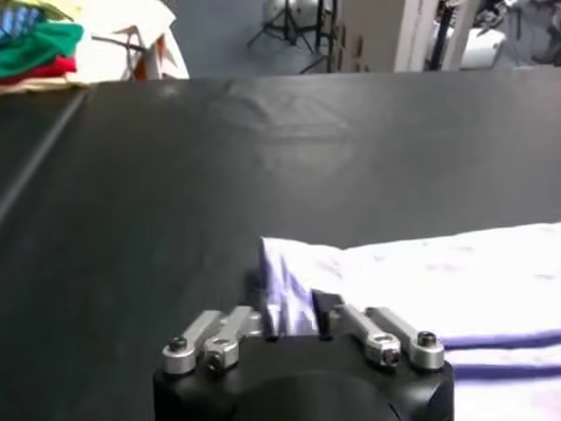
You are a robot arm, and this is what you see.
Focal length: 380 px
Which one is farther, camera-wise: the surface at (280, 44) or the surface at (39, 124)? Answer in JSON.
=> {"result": "surface at (280, 44)"}
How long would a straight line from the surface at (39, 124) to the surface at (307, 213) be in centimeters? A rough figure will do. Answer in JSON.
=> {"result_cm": 38}
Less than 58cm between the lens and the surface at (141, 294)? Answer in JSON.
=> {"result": true}
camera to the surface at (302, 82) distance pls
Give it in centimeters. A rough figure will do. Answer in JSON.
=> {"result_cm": 57}
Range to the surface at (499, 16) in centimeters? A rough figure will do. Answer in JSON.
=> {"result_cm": 201}
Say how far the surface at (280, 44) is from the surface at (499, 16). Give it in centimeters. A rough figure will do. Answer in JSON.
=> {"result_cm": 176}
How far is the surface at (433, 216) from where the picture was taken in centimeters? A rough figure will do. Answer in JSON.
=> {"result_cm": 35}
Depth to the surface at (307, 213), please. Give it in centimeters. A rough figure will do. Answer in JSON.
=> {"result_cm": 35}
